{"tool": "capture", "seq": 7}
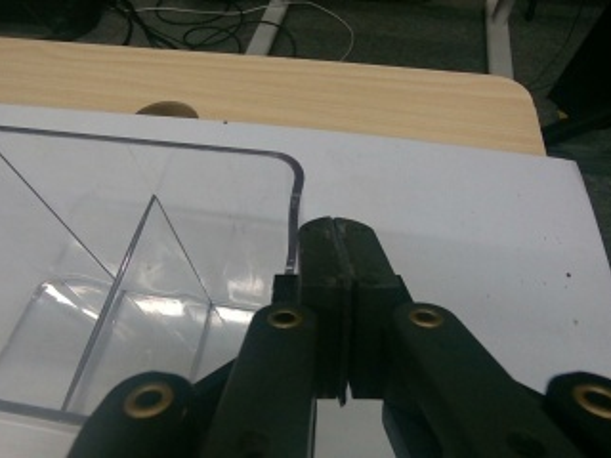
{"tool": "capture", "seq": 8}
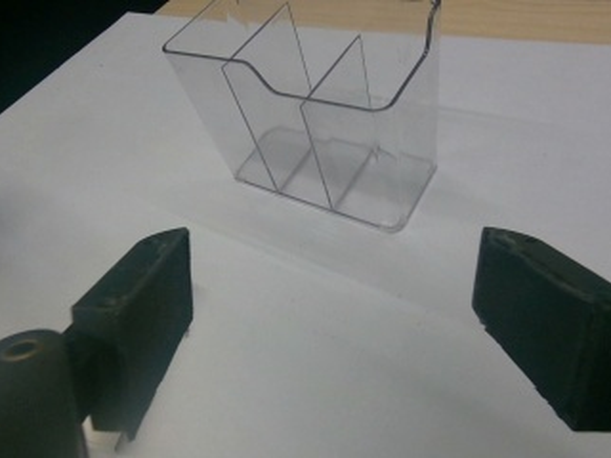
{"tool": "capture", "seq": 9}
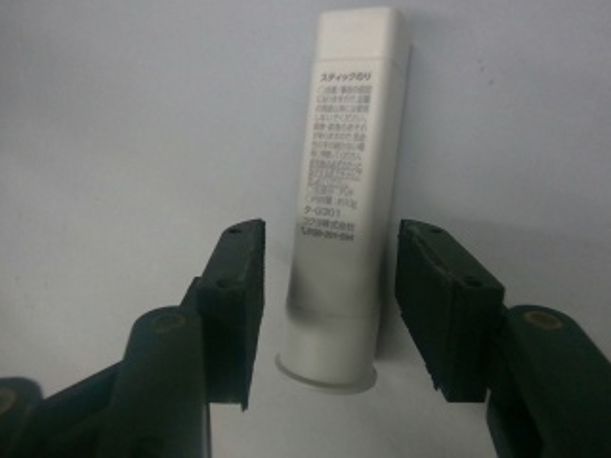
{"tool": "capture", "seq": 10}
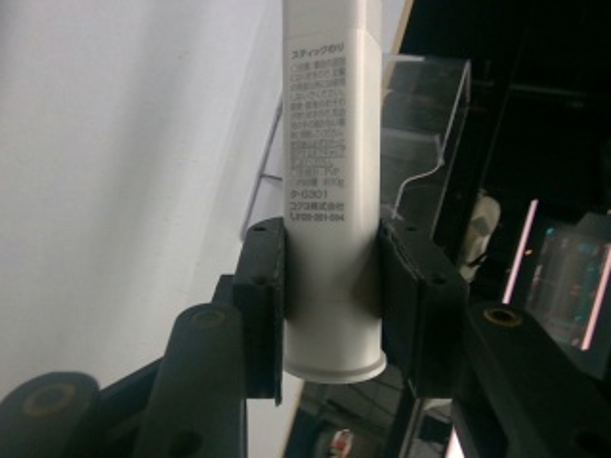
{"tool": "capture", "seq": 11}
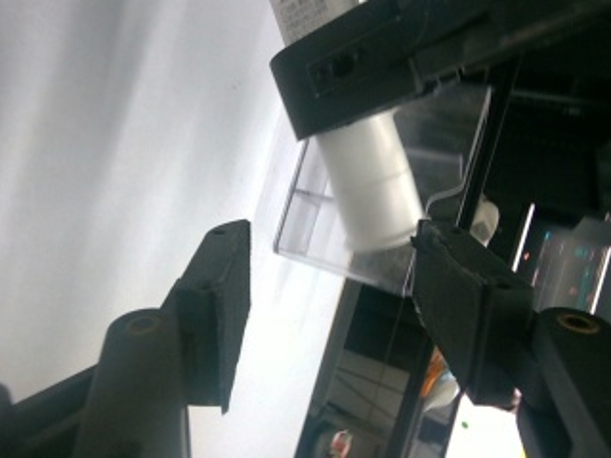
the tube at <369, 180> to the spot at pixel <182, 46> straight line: 9.9 cm
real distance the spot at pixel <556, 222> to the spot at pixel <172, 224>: 137.3 cm
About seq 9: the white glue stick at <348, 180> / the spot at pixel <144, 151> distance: 9.3 cm
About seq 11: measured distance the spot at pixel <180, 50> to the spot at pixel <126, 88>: 2.9 cm
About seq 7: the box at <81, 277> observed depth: 19.2 cm
